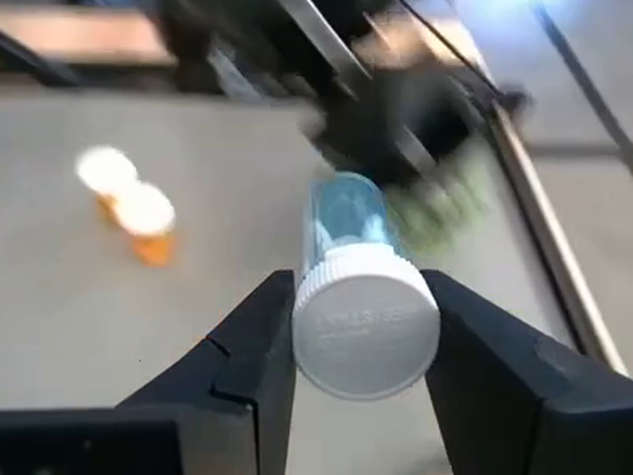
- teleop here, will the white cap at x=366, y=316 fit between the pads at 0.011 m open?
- no
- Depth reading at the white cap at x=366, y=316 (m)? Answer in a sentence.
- I'd say 0.087 m.
